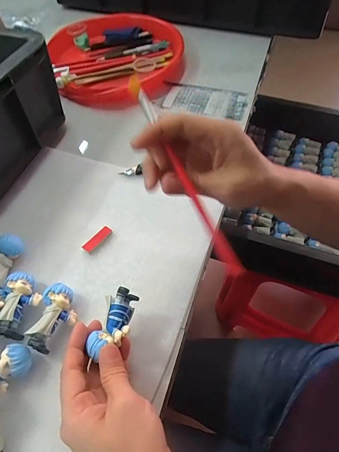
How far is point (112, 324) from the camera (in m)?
0.257
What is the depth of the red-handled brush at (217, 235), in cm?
23.5
